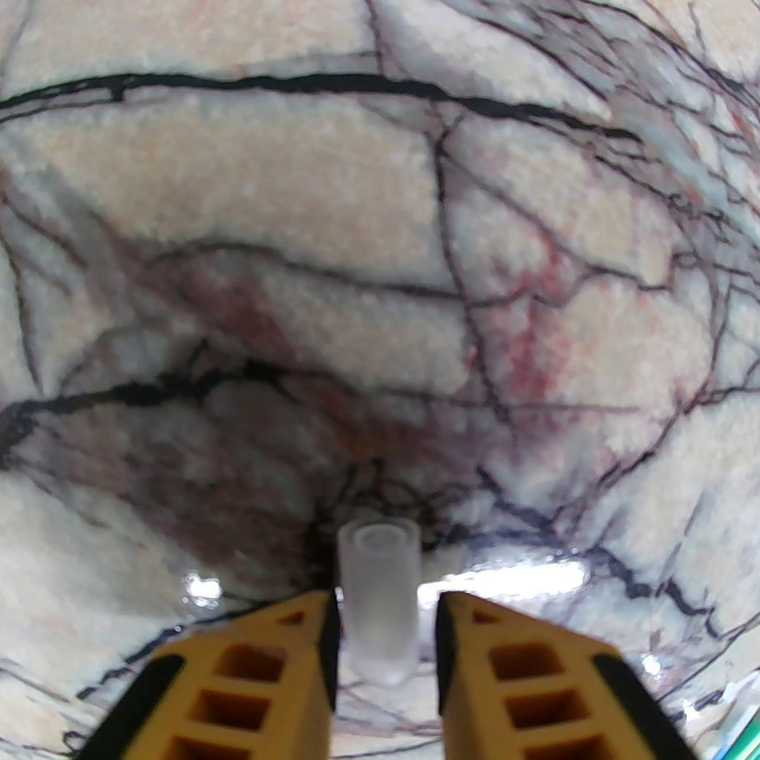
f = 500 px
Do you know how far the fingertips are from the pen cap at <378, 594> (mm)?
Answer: 5 mm
